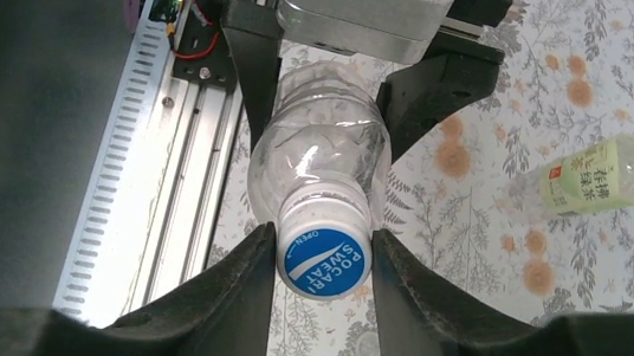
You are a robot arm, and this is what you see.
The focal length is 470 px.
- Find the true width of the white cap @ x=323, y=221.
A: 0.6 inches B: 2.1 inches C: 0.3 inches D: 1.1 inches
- D: 1.1 inches
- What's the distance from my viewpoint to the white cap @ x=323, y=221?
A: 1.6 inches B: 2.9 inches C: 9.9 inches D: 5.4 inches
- D: 5.4 inches
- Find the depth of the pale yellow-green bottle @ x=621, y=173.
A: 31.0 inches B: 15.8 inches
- B: 15.8 inches
